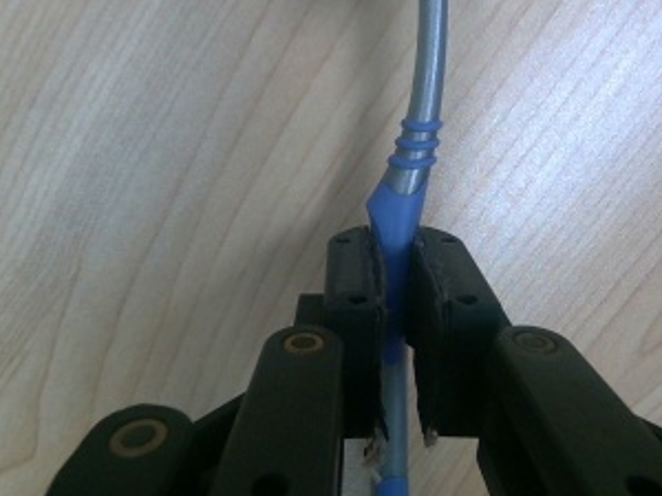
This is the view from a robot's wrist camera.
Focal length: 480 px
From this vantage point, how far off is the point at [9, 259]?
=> Roughly 12.2 cm from the viewpoint.
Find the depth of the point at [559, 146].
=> It's about 11.1 cm away.
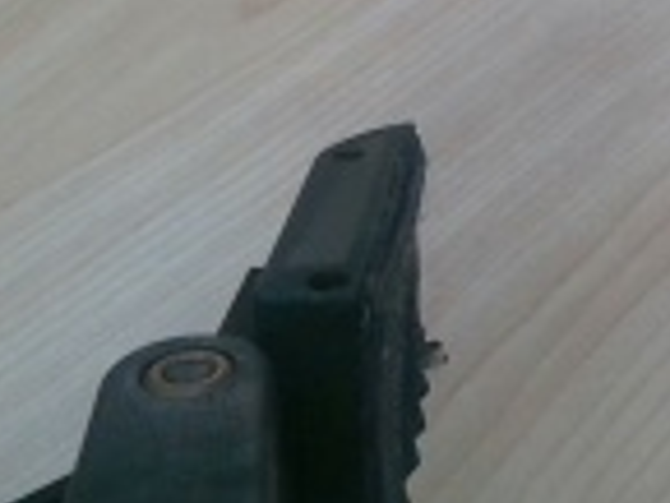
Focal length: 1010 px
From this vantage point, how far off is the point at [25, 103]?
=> Roughly 25.8 cm from the viewpoint.
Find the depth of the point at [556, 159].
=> It's about 22.5 cm away.
